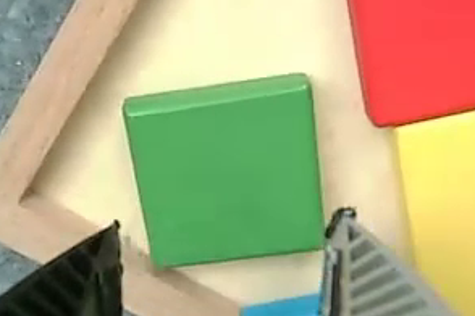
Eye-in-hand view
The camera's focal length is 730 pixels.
**Question:** Hey, how wide's the green square?
**Answer:** I'd put it at 3.5 cm.

**Question:** Roughly how far is the wooden tray seen at column 79, row 45 from the green square seen at column 226, row 166 in the actual scene?
**Answer:** approx 3.6 cm

